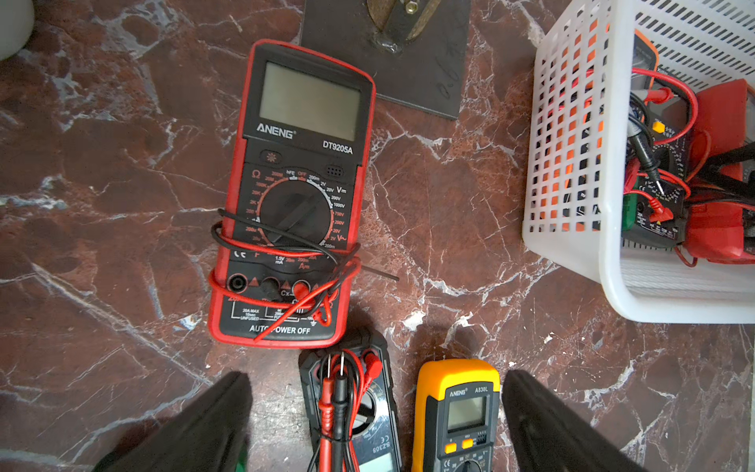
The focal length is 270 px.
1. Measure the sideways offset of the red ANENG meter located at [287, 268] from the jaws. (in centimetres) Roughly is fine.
6 left
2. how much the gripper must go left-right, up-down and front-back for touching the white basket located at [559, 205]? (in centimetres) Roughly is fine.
14 right, 1 up and 13 forward
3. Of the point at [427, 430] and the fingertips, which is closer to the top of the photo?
the fingertips
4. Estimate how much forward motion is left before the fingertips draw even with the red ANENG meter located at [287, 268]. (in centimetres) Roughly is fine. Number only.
8
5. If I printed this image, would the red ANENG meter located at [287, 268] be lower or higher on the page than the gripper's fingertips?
higher
